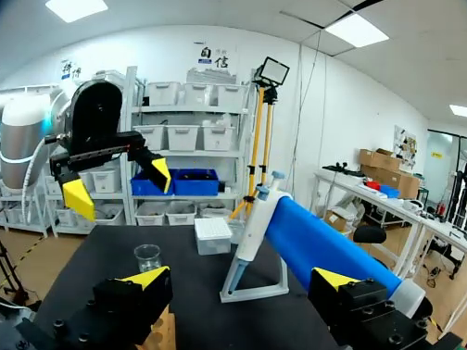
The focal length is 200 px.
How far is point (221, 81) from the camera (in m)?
2.003
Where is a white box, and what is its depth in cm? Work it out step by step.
Pixel: (212, 231)
Edge pixels: (195, 237), (230, 237)
Apparent size = 230 − 195 = 35 px
Real size ≈ 10.2 cm
Distance from the camera = focal length × real size ÷ apparent size = 200 × 10.2 ÷ 35 = 58.3 cm
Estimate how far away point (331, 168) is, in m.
2.173
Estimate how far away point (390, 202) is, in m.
1.414
